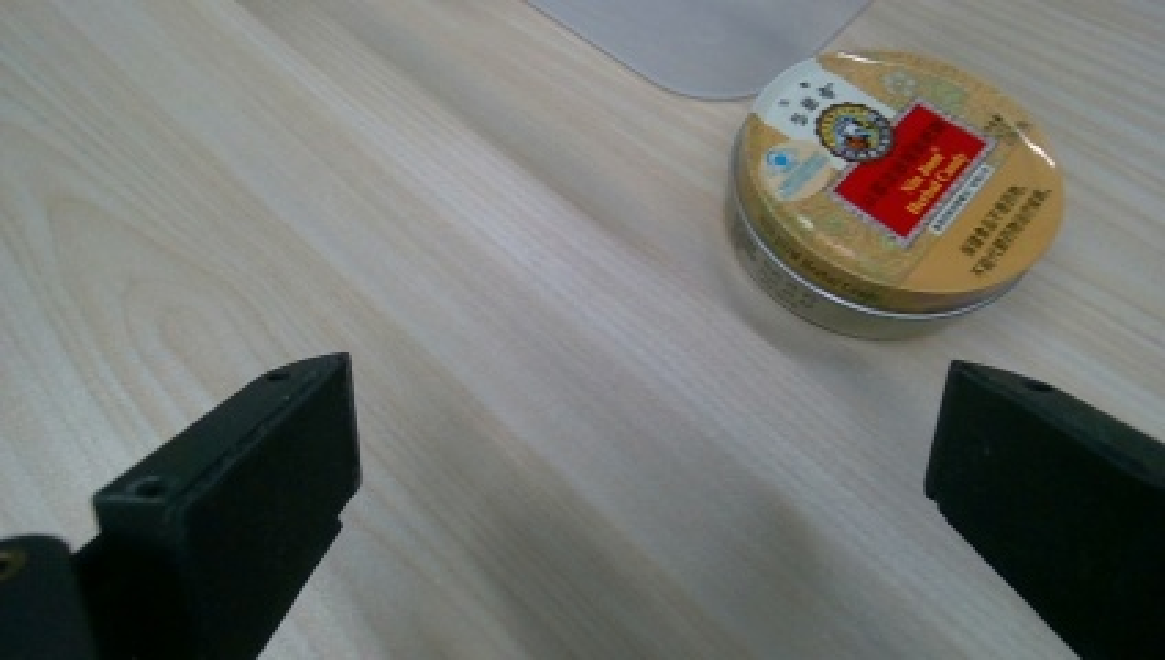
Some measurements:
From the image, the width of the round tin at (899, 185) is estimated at 70 mm.
